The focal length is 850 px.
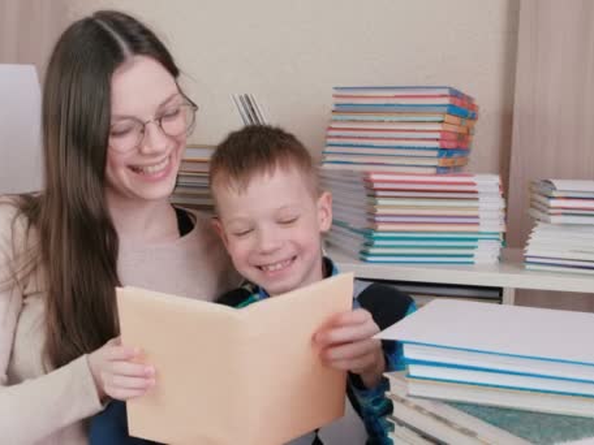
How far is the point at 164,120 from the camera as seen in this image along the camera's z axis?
1.37 m

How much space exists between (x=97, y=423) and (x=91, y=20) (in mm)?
645

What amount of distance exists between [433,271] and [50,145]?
757 mm

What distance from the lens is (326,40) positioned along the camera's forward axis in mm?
2132

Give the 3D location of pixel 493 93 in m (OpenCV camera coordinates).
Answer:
(0.47, -0.31, 2.04)

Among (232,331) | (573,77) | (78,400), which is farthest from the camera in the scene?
(573,77)

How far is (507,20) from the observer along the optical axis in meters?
2.02

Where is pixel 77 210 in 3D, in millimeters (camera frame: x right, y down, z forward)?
(-348, -20, 1370)

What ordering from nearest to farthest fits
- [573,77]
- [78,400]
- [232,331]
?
[232,331]
[78,400]
[573,77]

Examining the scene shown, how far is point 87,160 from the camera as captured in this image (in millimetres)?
1355

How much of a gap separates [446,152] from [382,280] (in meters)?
0.30

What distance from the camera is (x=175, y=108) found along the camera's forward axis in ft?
4.56

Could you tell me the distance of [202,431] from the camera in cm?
103

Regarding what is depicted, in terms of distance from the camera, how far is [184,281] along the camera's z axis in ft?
4.89

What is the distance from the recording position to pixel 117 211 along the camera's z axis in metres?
1.47

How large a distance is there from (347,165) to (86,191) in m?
0.61

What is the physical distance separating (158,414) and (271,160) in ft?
1.56

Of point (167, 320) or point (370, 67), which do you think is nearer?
point (167, 320)

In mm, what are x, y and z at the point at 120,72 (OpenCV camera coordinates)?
(-277, -237, 1352)

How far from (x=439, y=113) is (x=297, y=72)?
0.56 m

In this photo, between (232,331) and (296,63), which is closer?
(232,331)

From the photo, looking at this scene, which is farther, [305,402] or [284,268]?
[284,268]

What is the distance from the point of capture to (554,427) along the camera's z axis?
823 millimetres
